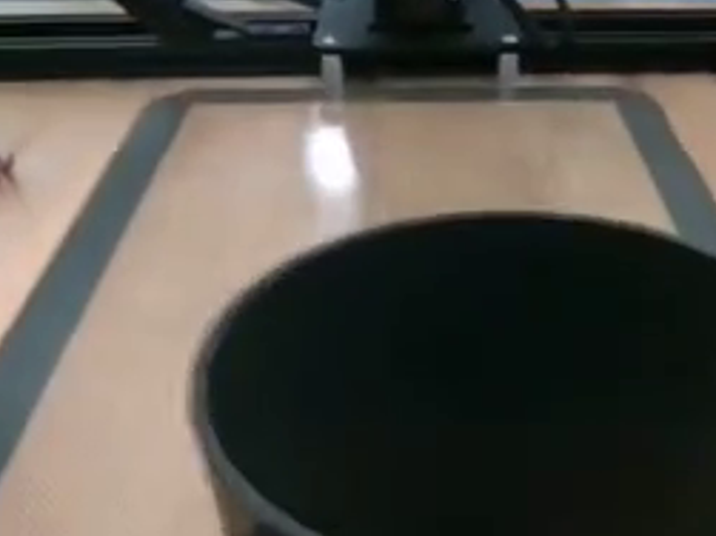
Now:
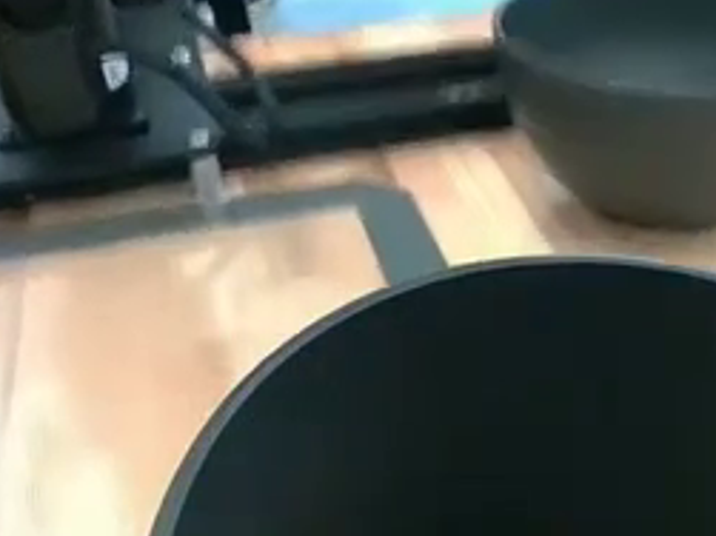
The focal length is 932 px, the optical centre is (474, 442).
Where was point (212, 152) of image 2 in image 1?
[516, 50]
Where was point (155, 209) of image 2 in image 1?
[467, 86]
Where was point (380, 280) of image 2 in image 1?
[633, 144]
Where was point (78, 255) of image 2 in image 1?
[416, 106]
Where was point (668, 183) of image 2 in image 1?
out of view
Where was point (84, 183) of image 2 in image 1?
[422, 64]
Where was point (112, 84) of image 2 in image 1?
out of view
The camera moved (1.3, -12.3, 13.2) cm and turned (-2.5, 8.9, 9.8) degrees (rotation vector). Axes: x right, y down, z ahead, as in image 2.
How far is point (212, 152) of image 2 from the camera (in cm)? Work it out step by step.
Same point in image 1: (516, 50)
Lens distortion: small
Corrected for the turn = (516, 50) rotated by (2.5, -8.9, -9.8) degrees = (298, 8)
Parallax in y = 8 - 152 = -144 px
Pixels from centre = 8 - 442 = -434 px
Depth = (focal length * move down - pixels from centre * move ahead) / parallax = (932 * (-12.3) - (-434) * 13.2) / (-144) = (-11463.6 - (-5728.8)) / (-144) = -5734.8 / (-144) = 39.8 cm
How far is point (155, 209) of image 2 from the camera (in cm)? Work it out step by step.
Same point in image 1: (467, 86)
Lens distortion: small
Corrected for the turn = (467, 86) rotated by (2.5, -8.9, -9.8) degrees = (253, 51)
Parallax in y = 51 - 209 = -158 px
Pixels from centre = 51 - 442 = -391 px
Depth = (focal length * move down - pixels from centre * move ahead) / parallax = (932 * (-12.3) - (-391) * 13.2) / (-158) = (-11463.6 - (-5161.2)) / (-158) = -6302.4 / (-158) = 39.9 cm
